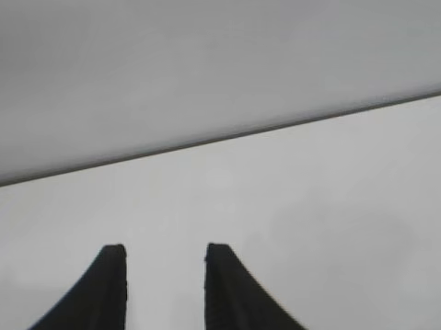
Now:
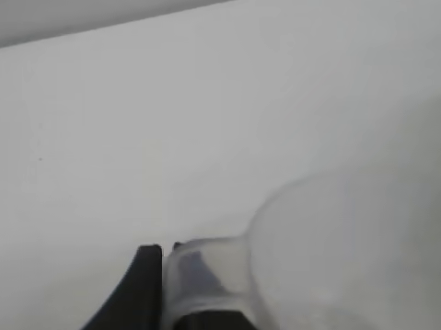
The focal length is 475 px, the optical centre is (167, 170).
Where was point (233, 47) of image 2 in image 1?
[167, 220]
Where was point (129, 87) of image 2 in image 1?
[56, 270]
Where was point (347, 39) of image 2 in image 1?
[277, 226]
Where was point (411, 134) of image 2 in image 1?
out of view
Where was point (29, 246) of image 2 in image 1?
out of view
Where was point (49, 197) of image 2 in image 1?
out of view
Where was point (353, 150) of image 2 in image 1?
out of view
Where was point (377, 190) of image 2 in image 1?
out of view
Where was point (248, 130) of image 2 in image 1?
out of view
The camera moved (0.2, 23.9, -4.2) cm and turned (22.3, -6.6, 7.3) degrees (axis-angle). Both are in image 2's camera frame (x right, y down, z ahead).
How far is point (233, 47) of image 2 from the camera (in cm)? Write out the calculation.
Match in image 1: (167, 220)
Lens distortion: small
Corrected for the turn = (167, 220) rotated by (-22.3, 6.6, -7.3) degrees = (246, 423)
Shift in y = 423 - 47 = 376 px
Pixels from centre = 423 - 170 = 253 px
Depth = (focal length · move down - pixels from centre · move ahead) / shift = (475 · 23.9 - 253 · (-4.2)) / 376 = (11352.5 - (-1062.6)) / 376 = 12415.1 / 376 = 33.0 cm
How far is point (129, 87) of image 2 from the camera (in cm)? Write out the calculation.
Match in image 1: (56, 270)
Lens distortion: small
Corrected for the turn = (56, 270) rotated by (-22.3, 6.6, -7.3) degrees = (127, 501)
Shift in y = 501 - 87 = 414 px
Pixels from centre = 501 - 170 = 331 px
Depth = (focal length · move down - pixels from centre · move ahead) / shift = (475 · 23.9 - 331 · (-4.2)) / 414 = (11352.5 - (-1390.2)) / 414 = 12742.7 / 414 = 30.8 cm
